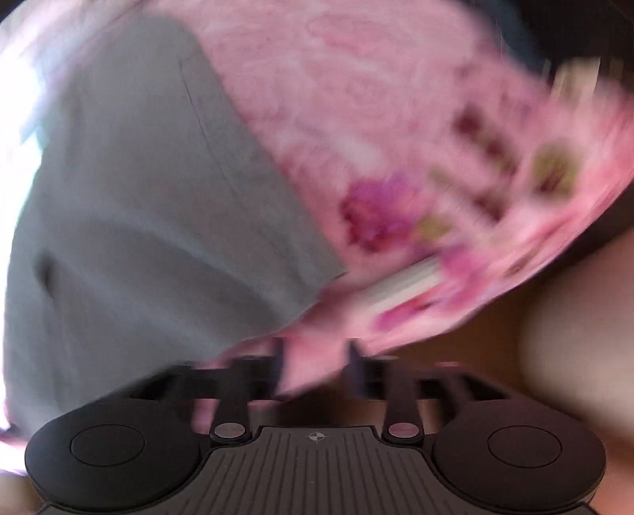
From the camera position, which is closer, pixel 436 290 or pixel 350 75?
pixel 436 290

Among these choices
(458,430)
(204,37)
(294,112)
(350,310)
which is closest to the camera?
(458,430)

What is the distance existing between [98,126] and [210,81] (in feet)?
0.52

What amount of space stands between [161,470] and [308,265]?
14.2 cm

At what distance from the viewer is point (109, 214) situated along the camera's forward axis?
0.666 feet

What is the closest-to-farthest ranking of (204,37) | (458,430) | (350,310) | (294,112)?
(458,430), (350,310), (294,112), (204,37)

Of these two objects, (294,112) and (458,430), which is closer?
(458,430)

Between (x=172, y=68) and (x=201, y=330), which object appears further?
(x=172, y=68)

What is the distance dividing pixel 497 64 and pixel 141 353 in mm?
370

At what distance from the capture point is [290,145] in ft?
0.65

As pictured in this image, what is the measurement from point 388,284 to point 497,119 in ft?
0.51

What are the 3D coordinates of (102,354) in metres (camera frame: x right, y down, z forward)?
(-0.176, 0.068, 0.188)

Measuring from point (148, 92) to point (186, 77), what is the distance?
0.05 metres

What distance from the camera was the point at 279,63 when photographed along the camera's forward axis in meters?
0.22

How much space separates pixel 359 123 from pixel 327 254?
10.6 centimetres

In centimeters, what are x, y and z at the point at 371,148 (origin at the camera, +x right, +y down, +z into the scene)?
(3.8, -8.6, 18.9)

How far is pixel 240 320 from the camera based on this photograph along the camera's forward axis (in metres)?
0.18

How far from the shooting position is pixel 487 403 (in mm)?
61

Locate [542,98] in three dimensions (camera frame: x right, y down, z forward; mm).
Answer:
(189, -145, 158)

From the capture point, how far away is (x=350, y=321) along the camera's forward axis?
6.83 inches

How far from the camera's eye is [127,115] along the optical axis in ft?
0.77

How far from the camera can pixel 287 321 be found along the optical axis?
0.570ft

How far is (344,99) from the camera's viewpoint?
0.20 meters
